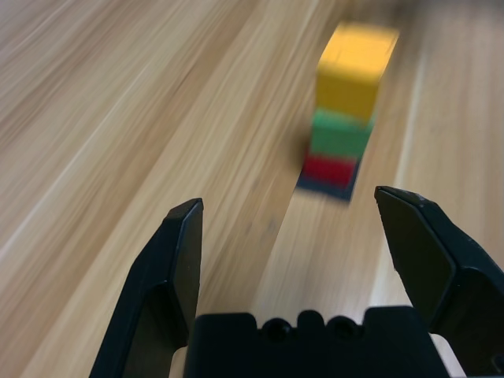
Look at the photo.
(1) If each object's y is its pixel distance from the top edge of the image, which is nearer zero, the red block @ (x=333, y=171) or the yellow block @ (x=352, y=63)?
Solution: the yellow block
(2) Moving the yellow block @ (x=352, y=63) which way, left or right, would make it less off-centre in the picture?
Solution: left
